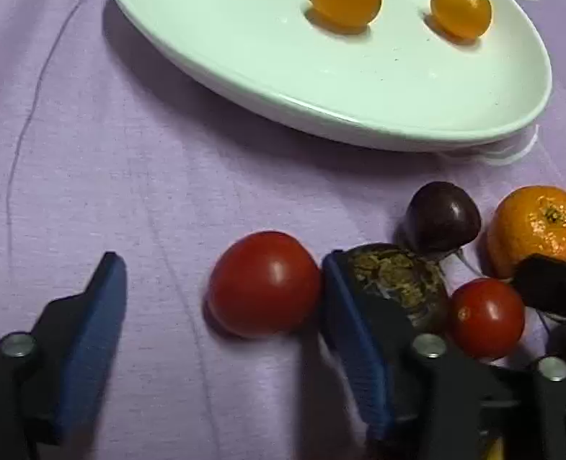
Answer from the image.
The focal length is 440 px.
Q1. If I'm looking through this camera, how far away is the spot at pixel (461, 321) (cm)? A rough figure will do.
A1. 13 cm

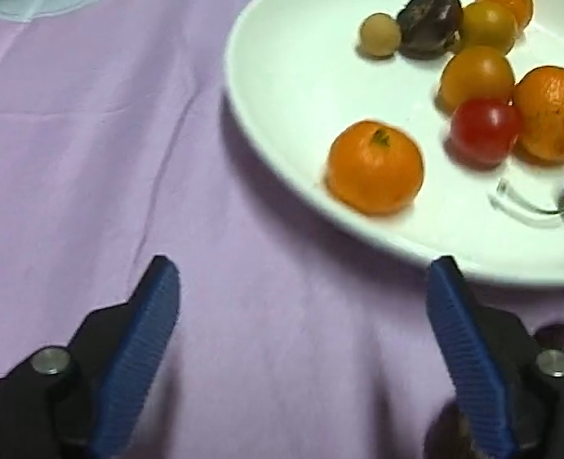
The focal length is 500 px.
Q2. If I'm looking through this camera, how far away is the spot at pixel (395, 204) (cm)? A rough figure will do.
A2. 19 cm

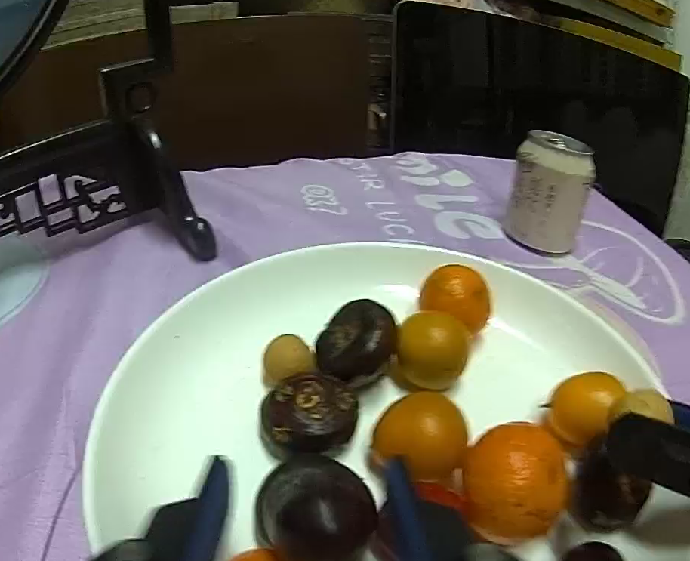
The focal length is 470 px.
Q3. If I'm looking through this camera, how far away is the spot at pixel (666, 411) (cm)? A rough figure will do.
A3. 13 cm

